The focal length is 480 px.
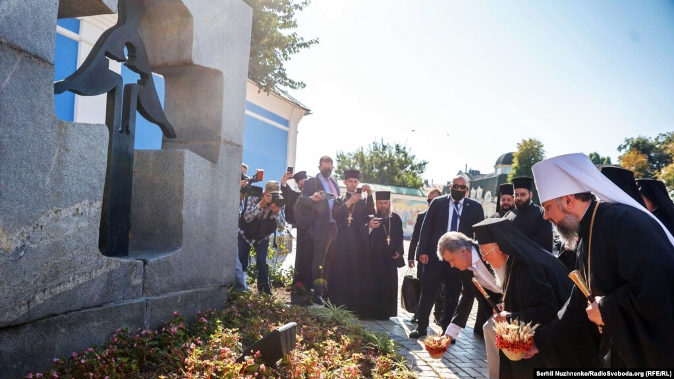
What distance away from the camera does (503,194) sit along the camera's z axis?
26.1 ft

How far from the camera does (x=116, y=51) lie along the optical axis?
160 inches

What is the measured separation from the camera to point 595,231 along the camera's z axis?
9.02 feet

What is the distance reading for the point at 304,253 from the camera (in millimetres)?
8547

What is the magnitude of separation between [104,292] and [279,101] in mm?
15702

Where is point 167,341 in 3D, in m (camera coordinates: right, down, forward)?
(-1.32, 1.18, 3.71)

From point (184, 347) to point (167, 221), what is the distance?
140cm

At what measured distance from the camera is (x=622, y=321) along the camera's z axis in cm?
251

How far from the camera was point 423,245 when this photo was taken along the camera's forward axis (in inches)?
275

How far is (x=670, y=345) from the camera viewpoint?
2.34m

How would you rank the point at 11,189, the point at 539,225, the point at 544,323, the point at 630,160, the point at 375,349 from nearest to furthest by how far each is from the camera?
the point at 11,189
the point at 544,323
the point at 375,349
the point at 539,225
the point at 630,160

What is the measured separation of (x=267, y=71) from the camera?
1338cm

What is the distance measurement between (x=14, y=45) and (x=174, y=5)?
1874 mm

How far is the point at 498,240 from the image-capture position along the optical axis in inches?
146

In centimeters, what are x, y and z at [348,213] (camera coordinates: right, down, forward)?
(18, 40, 782)

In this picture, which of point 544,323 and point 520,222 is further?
point 520,222

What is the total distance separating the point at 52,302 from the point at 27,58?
1.58m

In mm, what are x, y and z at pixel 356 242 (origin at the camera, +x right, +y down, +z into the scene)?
(312, 873, 7809)

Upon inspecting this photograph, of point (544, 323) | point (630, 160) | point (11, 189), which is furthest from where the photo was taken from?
point (630, 160)

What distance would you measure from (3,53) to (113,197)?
1.45 m

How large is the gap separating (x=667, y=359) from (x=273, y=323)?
10.7ft

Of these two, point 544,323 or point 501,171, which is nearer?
point 544,323

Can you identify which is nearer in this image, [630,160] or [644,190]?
[644,190]
